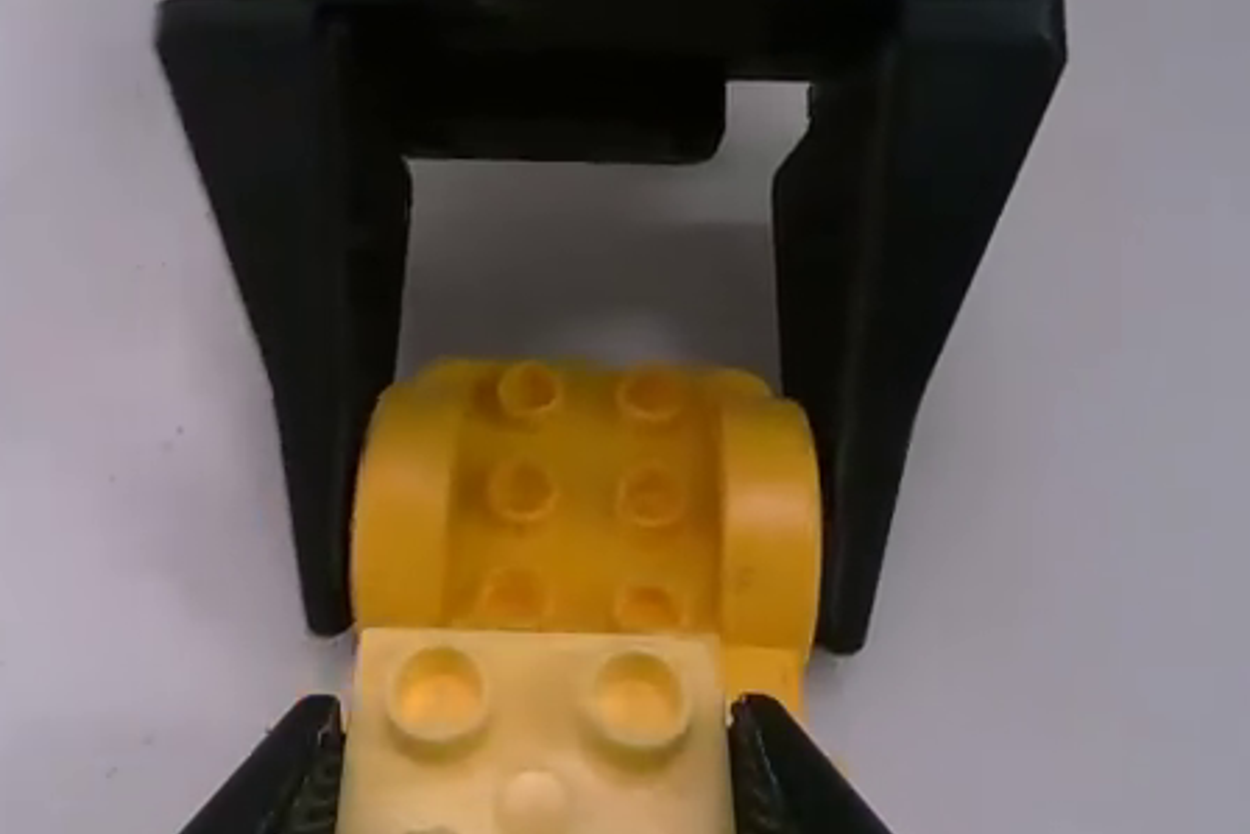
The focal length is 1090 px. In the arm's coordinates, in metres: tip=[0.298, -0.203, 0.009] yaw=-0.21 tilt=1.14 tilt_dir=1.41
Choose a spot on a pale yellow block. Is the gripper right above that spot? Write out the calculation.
Pale yellow block: pixel (537, 813)
Where the gripper would land: (526, 760)
Offset right in the image ~ 0.001 m
Offset up in the image ~ -0.005 m
Image right, in the arm's axes = (cos(yaw), sin(yaw)) = (cos(-0.21), sin(-0.21)) = (0.978, -0.208)
Image up, in the arm's axes = (-sin(yaw), cos(yaw)) = (0.208, 0.978)
Move = offset right * image right + offset up * image up = 0.001 * (0.978, -0.208) + (-0.005) * (0.208, 0.978) = (0.000, -0.005) m
Target = tip + move = (0.298, -0.203) + (0.000, -0.005) = (0.298, -0.208) m
Length of the move = sqrt(0.000**2 + (-0.005)**2) = 0.005 m
Lined up (within 0.02 m)? 0.005 < 0.02, so yes
